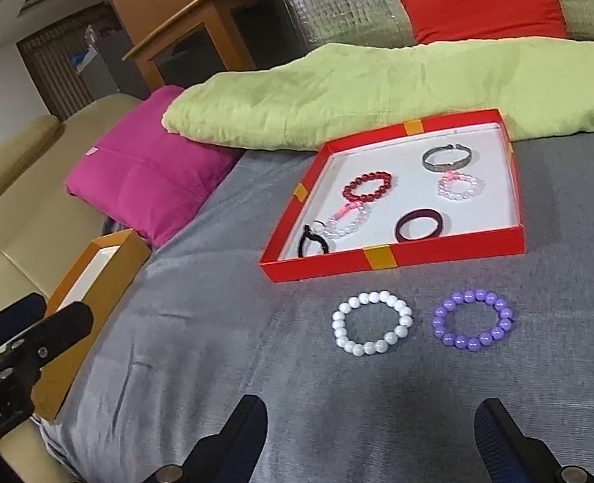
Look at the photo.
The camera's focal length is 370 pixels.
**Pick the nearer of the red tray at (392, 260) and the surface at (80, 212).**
The red tray at (392, 260)

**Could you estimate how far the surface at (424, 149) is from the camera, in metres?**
0.467 metres

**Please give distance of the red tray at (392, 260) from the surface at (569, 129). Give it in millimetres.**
318 millimetres

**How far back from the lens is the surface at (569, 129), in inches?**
14.6 inches

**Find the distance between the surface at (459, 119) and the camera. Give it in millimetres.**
458 millimetres

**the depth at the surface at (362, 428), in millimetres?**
223 millimetres

